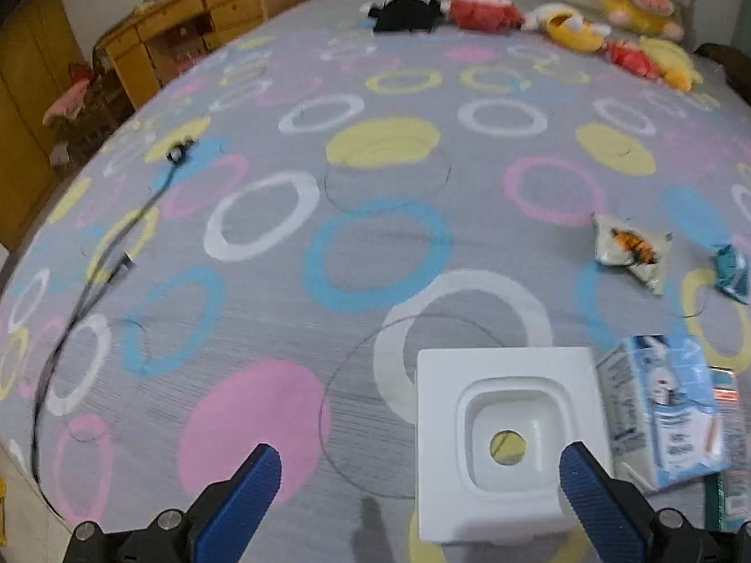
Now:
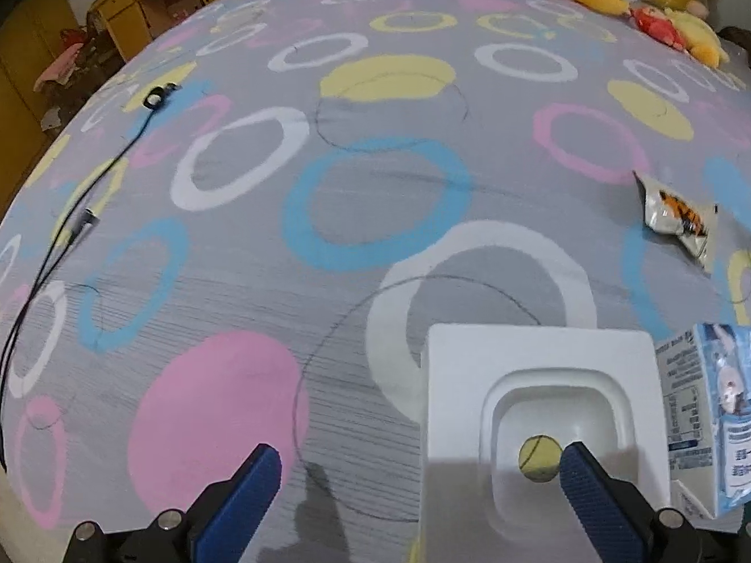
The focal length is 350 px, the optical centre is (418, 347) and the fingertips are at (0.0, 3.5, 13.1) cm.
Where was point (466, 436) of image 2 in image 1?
[446, 432]
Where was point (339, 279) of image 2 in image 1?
[351, 318]
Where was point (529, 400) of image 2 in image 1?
[496, 403]
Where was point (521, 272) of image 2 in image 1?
[491, 308]
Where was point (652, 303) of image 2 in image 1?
[603, 325]
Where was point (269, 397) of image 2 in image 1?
[299, 409]
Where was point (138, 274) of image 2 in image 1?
[180, 313]
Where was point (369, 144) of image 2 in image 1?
[370, 208]
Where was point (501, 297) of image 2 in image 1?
[475, 329]
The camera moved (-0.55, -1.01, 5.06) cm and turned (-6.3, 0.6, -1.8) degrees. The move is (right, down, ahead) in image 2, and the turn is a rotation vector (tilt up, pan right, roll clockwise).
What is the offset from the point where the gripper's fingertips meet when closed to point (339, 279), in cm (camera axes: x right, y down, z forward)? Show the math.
In image 1: (351, 318)
Lens distortion: small
With the camera's turn undone = (351, 318) rotated by (6.3, -0.6, 1.8) degrees = (348, 276)
Parallax in x = 348 - 339 = 9 px, too small to triangulate
Depth ≈ 16.3 cm
Right of the camera ≈ -3.8 cm
Down from the camera ≈ -3.3 cm
From the fingertips = (right, down, depth) - fingertips = (-3.8, -3.3, 16.3) - (0.0, 3.5, 13.1) = (-3.8, -6.8, 3.2) cm
Is that point where the fingertips would close? no
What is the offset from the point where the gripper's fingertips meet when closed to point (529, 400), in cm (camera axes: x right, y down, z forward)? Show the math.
In image 1: (496, 403)
Lens distortion: small
With the camera's turn undone = (496, 403) rotated by (6.3, -0.6, 1.8) degrees = (490, 366)
Parallax in x = 490 - 529 = -39 px
Pixels from centre = 490 - 418 = 72 px
Depth = (focal length × move right - pixels from centre × move ahead) / parallax = (350 × (-0.55) - 72 × 5.06) / (-39) = (-192.5 - 364.32) / (-39) = -556.82 / (-39) = 14.3 cm
Right of the camera ≈ 4.7 cm
Down from the camera ≈ 2.2 cm
From the fingertips = (right, down, depth) - fingertips = (4.7, 2.2, 14.3) - (0.0, 3.5, 13.1) = (4.7, -1.3, 1.2) cm
Is that point where the fingertips would close? maybe
